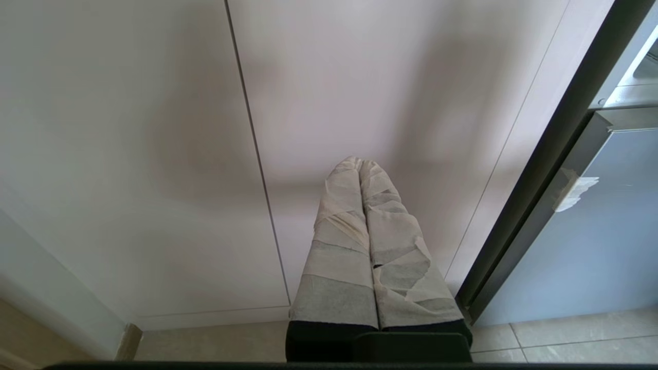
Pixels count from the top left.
What distance is the spot at (587, 92) from the camera at (meters)? Answer in JSON.
Answer:
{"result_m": 0.559}
Check whether the distance from the camera to the spot at (634, 178) is below 0.4 m. Answer in JSON.
Answer:
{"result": false}
depth of the spot at (580, 261)
I need it in meters. Answer in JSON.
Answer:
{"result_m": 0.815}
How far away from the viewer does the spot at (153, 75) sit (meters)? Answer in JSON.
Answer:
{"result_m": 0.475}
